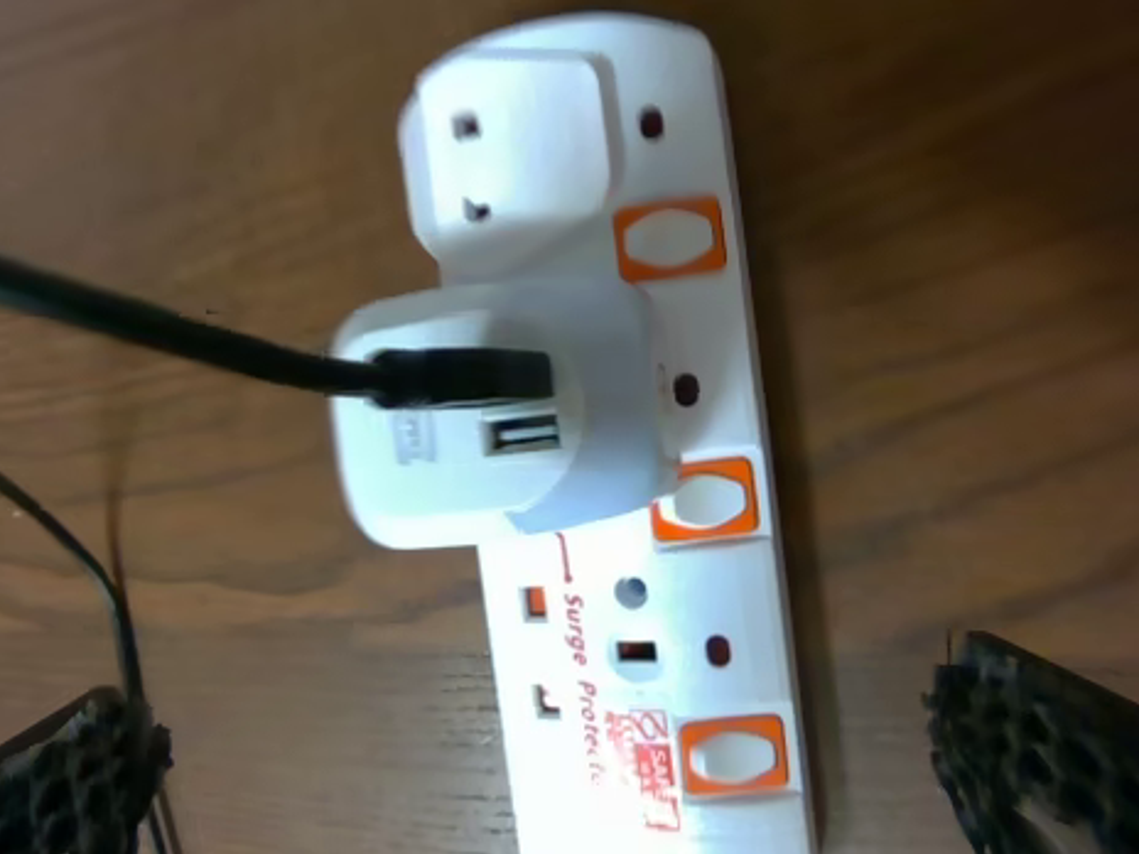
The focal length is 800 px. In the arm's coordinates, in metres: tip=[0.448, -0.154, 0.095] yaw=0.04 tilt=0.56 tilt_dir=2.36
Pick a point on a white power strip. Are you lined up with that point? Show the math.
White power strip: at (565, 158)
Spot straight below the gripper: (657, 596)
Offset right in the picture ≈ -0.018 m
Offset up in the picture ≈ 0.090 m
Picture right, in the arm's axes = (cos(yaw), sin(yaw)) = (cos(0.04), sin(0.04)) = (0.999, 0.040)
Picture up, in the arm's axes = (-sin(yaw), cos(yaw)) = (-0.040, 0.999)
Move = offset right · picture right + offset up · picture up = -0.018 · (0.999, 0.040) + 0.090 · (-0.040, 0.999) = (-0.022, 0.089) m
Goal = tip + move = (0.448, -0.154) + (-0.022, 0.089) = (0.426, -0.065) m
Distance to move = √((-0.022)² + 0.089²) = 0.092 m
Lined up (within 0.02 m)? 0.092 ≥ 0.02, so no
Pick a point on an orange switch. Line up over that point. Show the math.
Orange switch: at (730, 747)
Spot straight below the gripper: (657, 596)
Offset right in the picture ≈ 0.015 m
Offset up in the picture ≈ -0.031 m
Picture right, in the arm's axes = (cos(yaw), sin(yaw)) = (cos(0.04), sin(0.04)) = (0.999, 0.040)
Picture up, in the arm's axes = (-sin(yaw), cos(yaw)) = (-0.040, 0.999)
Move = offset right · picture right + offset up · picture up = 0.015 · (0.999, 0.040) + (-0.031) · (-0.040, 0.999) = (0.016, -0.030) m
Goal = tip + move = (0.448, -0.154) + (0.016, -0.030) = (0.464, -0.184) m
Distance to move = √(0.016² + (-0.030)²) = 0.034 m
Lined up to begin with (within 0.02 m)? 0.034 ≥ 0.02, so no
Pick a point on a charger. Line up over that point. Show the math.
Charger: at (462, 477)
Spot straight below the gripper: (657, 596)
Offset right in the picture ≈ -0.029 m
Offset up in the picture ≈ 0.026 m
Picture right, in the arm's axes = (cos(yaw), sin(yaw)) = (cos(0.04), sin(0.04)) = (0.999, 0.040)
Picture up, in the arm's axes = (-sin(yaw), cos(yaw)) = (-0.040, 0.999)
Move = offset right · picture right + offset up · picture up = -0.029 · (0.999, 0.040) + 0.026 · (-0.040, 0.999) = (-0.030, 0.025) m
Goal = tip + move = (0.448, -0.154) + (-0.030, 0.025) = (0.418, -0.129) m
Distance to move = √((-0.030)² + 0.025²) = 0.039 m
Lined up to begin with (within 0.02 m)? 0.039 ≥ 0.02, so no
